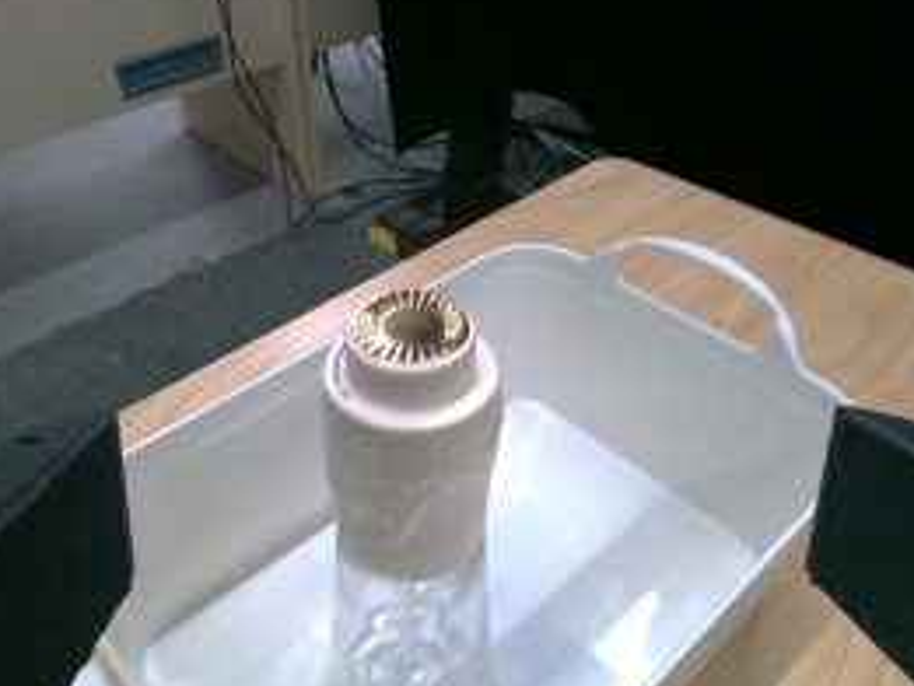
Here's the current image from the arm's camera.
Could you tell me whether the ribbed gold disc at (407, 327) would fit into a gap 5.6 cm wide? yes
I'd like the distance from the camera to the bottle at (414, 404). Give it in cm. 17.5
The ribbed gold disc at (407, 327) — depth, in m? 0.180
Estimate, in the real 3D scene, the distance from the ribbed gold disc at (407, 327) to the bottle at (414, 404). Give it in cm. 1.9
